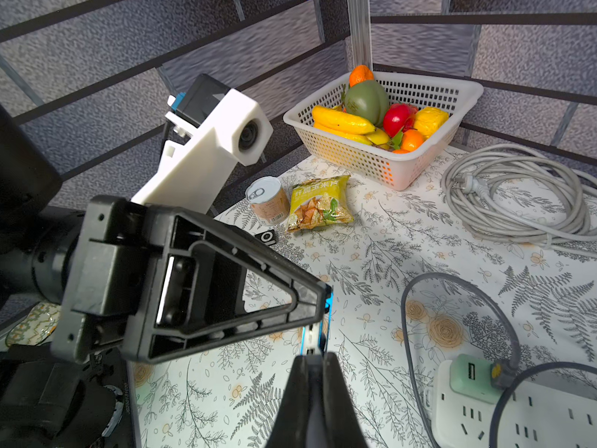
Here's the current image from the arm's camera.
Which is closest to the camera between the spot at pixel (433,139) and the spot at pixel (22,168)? The spot at pixel (22,168).
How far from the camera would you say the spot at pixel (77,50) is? 15.8 in.
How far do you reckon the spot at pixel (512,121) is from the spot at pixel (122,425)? 30.6 in.
